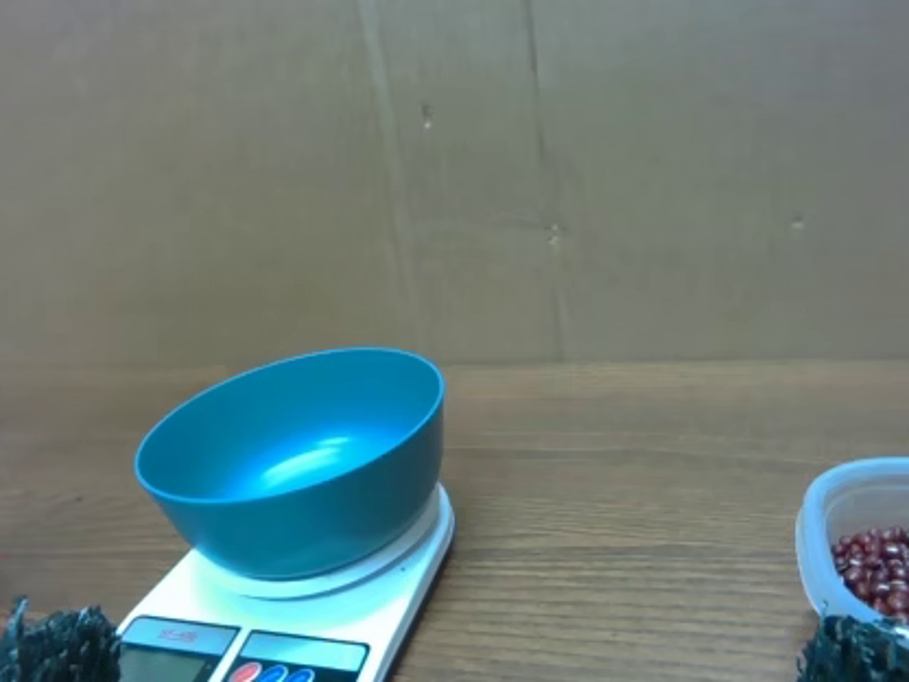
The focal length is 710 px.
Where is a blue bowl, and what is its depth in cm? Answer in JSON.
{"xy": [287, 466], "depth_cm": 45.7}
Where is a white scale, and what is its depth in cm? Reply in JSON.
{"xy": [258, 659], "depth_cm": 33.8}
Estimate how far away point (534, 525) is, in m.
0.433
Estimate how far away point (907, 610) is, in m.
0.267
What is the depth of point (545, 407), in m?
0.575
